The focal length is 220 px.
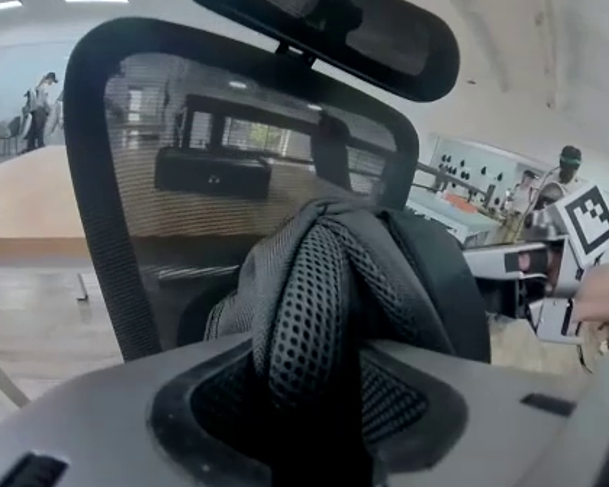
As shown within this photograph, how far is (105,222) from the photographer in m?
0.167

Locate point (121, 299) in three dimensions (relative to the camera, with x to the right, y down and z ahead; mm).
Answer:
(-186, 60, 184)

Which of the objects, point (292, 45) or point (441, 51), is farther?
point (441, 51)

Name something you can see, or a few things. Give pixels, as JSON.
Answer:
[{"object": "padded mesh shoulder strap", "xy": [306, 307]}]

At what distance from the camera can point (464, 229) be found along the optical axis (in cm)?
107.8

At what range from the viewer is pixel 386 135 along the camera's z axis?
0.362 m

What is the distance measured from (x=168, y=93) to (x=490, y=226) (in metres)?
2.030

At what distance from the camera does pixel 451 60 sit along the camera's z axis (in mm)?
217

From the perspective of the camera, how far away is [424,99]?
25.6 cm

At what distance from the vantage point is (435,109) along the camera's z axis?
508.8 centimetres

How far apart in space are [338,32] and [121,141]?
26.6cm

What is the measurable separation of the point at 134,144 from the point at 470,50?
5678mm

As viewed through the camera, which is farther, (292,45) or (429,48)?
(429,48)

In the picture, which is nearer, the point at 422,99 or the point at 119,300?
the point at 119,300

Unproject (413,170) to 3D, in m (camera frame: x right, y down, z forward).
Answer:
(0.223, -0.147, 0.404)

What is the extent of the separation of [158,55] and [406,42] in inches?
11.97

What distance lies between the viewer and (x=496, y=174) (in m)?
5.023

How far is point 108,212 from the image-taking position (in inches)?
6.61
